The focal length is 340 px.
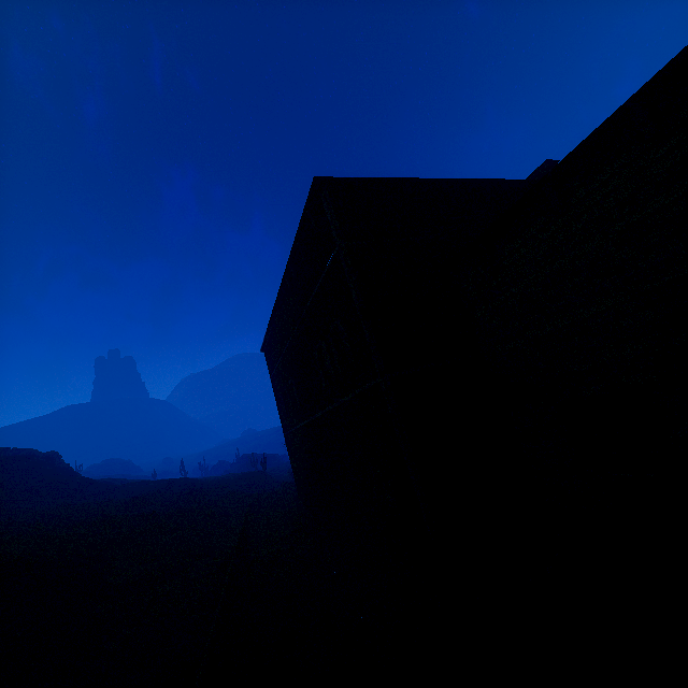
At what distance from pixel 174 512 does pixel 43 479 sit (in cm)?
2565

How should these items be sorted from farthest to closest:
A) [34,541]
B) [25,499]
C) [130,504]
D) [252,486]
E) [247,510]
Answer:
[252,486] > [25,499] > [130,504] > [247,510] > [34,541]

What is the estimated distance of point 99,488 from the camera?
40094 millimetres

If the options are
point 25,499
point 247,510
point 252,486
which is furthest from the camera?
point 252,486

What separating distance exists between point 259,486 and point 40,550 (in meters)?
31.4

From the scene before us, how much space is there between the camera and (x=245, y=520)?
20.3m

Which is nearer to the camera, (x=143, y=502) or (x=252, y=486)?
(x=143, y=502)

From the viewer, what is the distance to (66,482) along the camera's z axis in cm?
3822

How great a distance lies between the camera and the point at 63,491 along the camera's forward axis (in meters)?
36.1

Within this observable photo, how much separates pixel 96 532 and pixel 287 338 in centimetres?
1458

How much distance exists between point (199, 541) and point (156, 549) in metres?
2.86

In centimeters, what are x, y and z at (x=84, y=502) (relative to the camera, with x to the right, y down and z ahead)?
(-2606, 1592, 3453)

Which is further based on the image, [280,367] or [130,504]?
[130,504]

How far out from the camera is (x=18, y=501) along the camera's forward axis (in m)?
32.2

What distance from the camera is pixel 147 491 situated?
40.0m

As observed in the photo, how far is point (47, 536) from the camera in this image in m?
16.7

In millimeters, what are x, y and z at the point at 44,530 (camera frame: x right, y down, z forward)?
(-16563, 10319, 19031)

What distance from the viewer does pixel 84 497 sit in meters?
36.1

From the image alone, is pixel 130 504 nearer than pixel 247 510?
No

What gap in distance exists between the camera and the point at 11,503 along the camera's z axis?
3141 cm

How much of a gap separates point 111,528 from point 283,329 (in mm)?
15208

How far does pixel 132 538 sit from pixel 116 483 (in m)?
42.8

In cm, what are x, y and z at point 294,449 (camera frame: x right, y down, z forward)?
(-304, 645, 2095)
